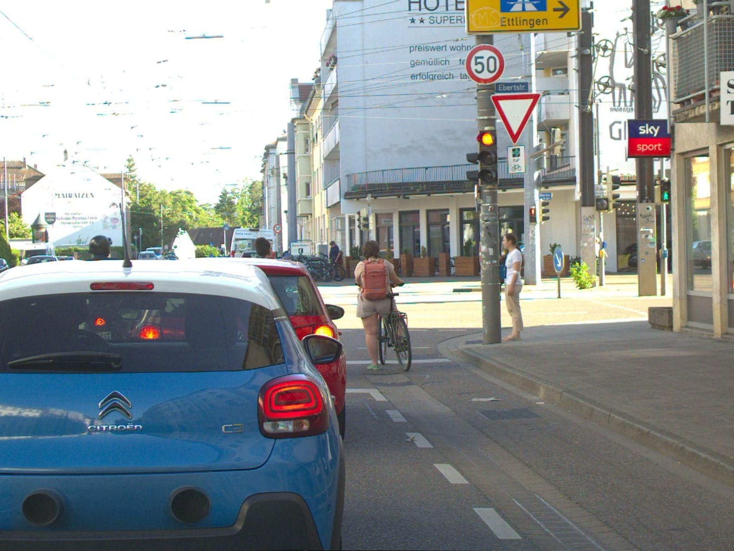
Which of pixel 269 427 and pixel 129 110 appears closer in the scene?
pixel 269 427

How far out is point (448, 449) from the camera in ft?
41.1

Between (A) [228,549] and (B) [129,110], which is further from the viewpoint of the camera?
(B) [129,110]

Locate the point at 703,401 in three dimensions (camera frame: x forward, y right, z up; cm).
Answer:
(1394, 298, -111)

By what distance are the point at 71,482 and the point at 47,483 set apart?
0.27ft

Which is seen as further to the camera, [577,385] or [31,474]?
[577,385]

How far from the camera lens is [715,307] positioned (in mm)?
22306

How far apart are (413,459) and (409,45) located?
63.4m

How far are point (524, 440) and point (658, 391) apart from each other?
106 inches

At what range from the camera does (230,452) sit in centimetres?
561

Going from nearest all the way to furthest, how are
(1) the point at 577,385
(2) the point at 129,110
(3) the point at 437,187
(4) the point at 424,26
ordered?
(1) the point at 577,385 < (2) the point at 129,110 < (3) the point at 437,187 < (4) the point at 424,26

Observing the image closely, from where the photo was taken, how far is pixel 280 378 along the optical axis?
18.9 feet

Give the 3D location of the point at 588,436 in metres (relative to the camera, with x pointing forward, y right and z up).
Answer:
(12.80, 1.80, -1.30)

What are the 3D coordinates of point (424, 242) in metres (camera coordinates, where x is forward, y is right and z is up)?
(74.11, 2.71, 1.53)

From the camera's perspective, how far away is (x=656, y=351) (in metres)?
19.6

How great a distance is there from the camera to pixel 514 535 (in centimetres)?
863

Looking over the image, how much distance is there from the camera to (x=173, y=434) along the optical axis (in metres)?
5.57

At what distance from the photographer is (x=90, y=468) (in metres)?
5.54

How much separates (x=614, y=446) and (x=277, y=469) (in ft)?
22.4

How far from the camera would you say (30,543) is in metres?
5.46

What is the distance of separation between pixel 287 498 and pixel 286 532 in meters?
0.13

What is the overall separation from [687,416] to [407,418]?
113 inches

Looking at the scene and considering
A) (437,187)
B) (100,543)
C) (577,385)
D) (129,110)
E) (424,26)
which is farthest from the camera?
(424,26)
